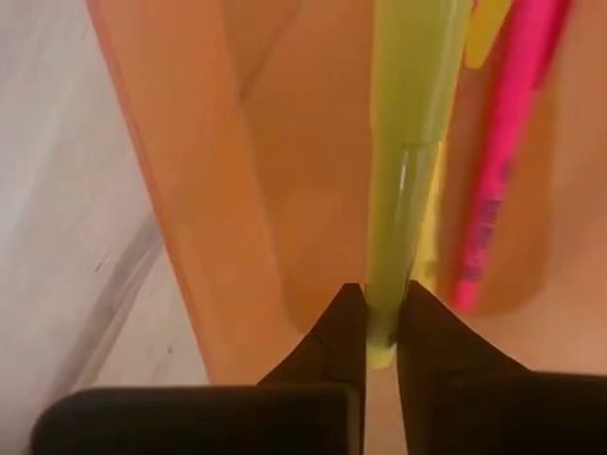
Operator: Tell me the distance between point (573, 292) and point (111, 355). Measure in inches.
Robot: 7.8in
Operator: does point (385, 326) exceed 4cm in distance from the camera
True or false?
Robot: true
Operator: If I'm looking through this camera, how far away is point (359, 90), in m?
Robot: 0.138m
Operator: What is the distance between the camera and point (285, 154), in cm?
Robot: 14.7cm
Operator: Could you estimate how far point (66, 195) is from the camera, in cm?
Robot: 15.5cm
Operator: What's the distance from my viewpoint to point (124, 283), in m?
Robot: 0.168m
